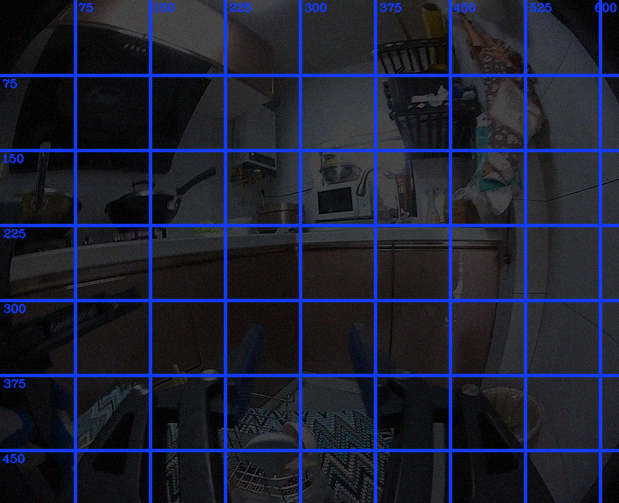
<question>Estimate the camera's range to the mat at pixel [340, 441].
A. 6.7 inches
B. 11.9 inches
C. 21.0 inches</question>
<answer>B. 11.9 inches</answer>
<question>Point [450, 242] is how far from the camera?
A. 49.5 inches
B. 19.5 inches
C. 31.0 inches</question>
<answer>C. 31.0 inches</answer>
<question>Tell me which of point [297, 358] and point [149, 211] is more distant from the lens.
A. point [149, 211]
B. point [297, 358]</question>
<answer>B. point [297, 358]</answer>
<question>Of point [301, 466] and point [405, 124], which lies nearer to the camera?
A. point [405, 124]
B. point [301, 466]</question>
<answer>B. point [301, 466]</answer>
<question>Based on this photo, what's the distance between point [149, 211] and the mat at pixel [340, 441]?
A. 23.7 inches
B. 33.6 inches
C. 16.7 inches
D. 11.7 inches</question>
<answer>B. 33.6 inches</answer>
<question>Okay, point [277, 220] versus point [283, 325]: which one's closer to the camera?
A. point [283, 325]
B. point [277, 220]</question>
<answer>A. point [283, 325]</answer>
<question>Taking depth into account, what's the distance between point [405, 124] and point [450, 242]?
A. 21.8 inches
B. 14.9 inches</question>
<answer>A. 21.8 inches</answer>
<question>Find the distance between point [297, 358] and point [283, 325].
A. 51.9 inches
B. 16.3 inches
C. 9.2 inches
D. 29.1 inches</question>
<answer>C. 9.2 inches</answer>
